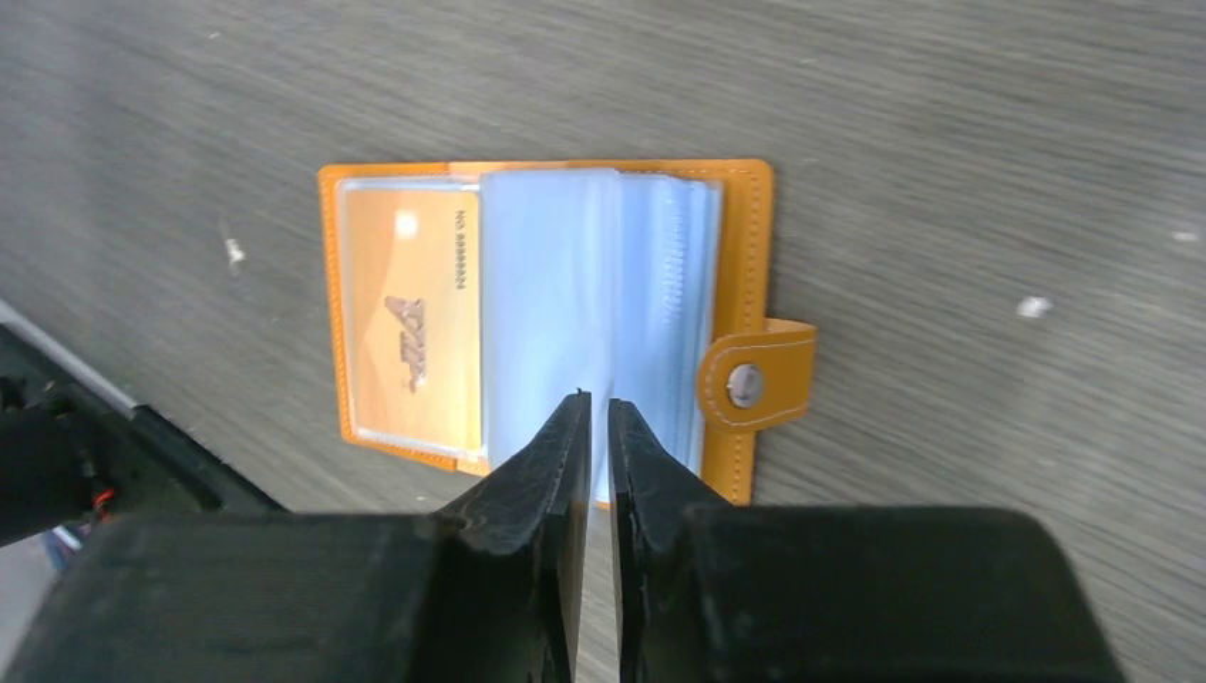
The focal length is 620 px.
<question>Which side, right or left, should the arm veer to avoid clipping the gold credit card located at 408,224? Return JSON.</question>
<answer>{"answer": "right"}</answer>
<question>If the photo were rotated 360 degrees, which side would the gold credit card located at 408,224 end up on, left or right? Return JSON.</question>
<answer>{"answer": "left"}</answer>
